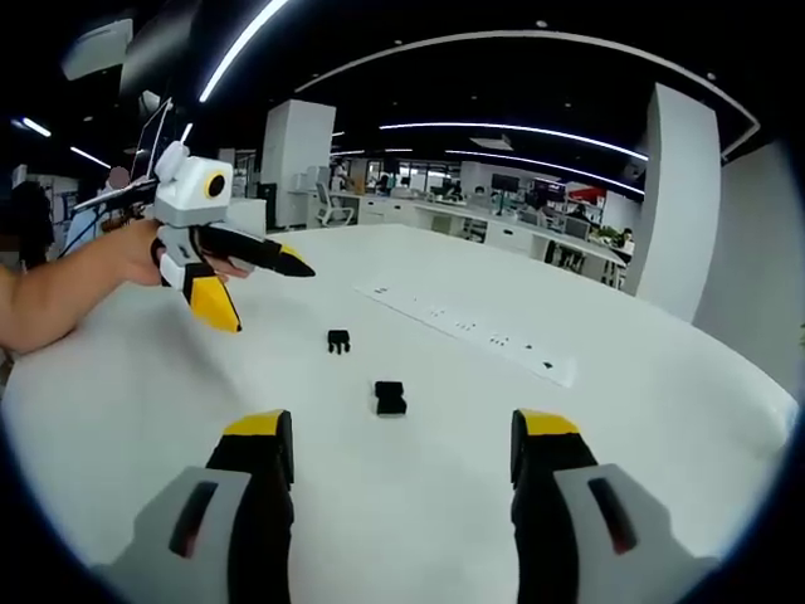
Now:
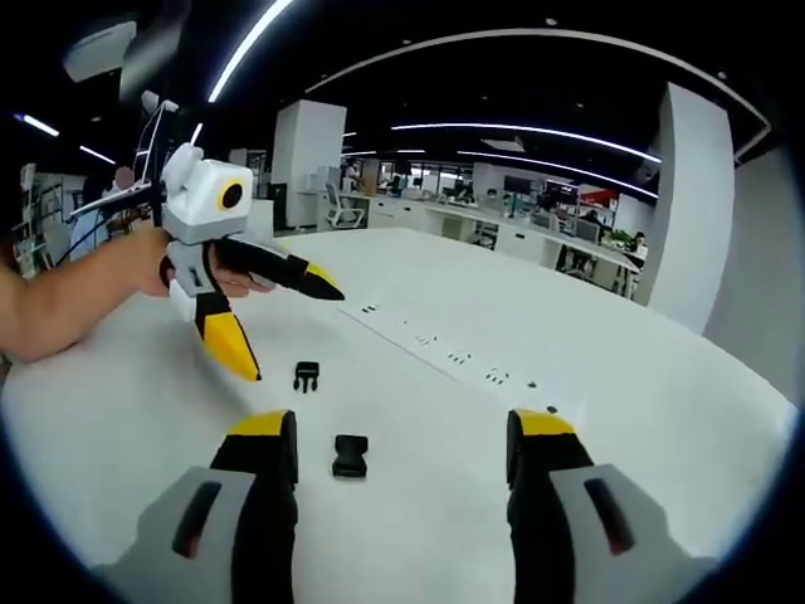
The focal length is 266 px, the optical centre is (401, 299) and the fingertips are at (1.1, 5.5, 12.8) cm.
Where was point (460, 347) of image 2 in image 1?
[466, 318]
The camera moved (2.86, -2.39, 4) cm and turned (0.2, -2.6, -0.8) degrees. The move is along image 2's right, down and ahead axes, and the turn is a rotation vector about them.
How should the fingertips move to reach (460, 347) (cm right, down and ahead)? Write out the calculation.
In image 1: (466, 318)
Lens distortion: small
With the camera's turn undone = (466, 318) rotated by (-0.2, 2.6, 0.8) degrees = (479, 320)
Shift in y = 320 - 347 = -27 px
Pixels from centre = 320 - 299 = 21 px
Depth = (focal length * move down - pixels from centre * move ahead) / shift = (266 * (-2.39) - 21 * 4) / (-27) = (-635.74 - 84) / (-27) = -719.74 / (-27) = 26.7 cm
Right of the camera ~ 6.2 cm
Down from the camera ~ 5.0 cm
From the fingertips = (right, down, depth) - fingertips = (6.2, 5.0, 26.7) - (1.1, 5.5, 12.8) = (5.1, -0.5, 13.9) cm
Between the fingers? no
